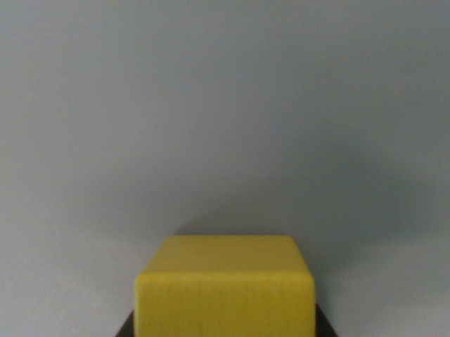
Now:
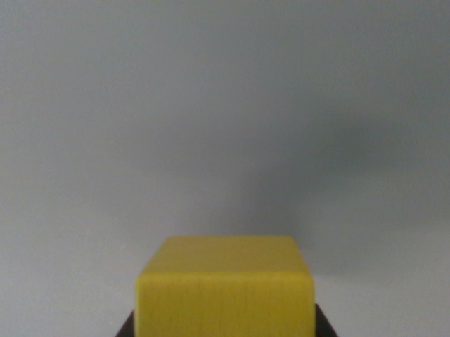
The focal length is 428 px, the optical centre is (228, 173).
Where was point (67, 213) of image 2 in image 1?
[24, 194]
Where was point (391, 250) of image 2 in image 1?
[426, 237]
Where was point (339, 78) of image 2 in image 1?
[361, 22]
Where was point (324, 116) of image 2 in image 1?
[343, 70]
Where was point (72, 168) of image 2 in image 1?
[29, 138]
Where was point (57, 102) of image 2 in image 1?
[10, 55]
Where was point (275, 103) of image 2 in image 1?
[281, 55]
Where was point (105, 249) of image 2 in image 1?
[72, 239]
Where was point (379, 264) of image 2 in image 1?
[410, 255]
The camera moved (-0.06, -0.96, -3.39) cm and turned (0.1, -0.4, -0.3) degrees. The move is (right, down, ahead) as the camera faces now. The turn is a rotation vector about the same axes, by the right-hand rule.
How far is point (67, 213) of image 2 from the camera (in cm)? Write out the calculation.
Match in image 1: (24, 194)
Lens distortion: small
Corrected for the turn = (24, 194) rotated by (-0.1, 0.4, 0.3) degrees = (28, 194)
Parallax in x = 28 - 67 = -39 px
Pixels from centre = 28 - 228 = -200 px
Depth = (focal length · move right - pixels from centre · move ahead) / parallax = (428 · (-0.06) - (-200) · (-3.39)) / (-39) = (-25.68 - 678) / (-39) = -703.68 / (-39) = 18.0 cm
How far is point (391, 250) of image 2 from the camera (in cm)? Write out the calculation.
Match in image 1: (426, 237)
Lens distortion: small
Corrected for the turn = (426, 237) rotated by (-0.1, 0.4, 0.3) degrees = (429, 239)
Parallax in x = 429 - 391 = 38 px
Pixels from centre = 429 - 228 = 201 px
Depth = (focal length · move right - pixels from centre · move ahead) / parallax = (428 · (-0.06) - 201 · (-3.39)) / 38 = (-25.68 - (-681.39)) / 38 = 655.71 / 38 = 17.3 cm
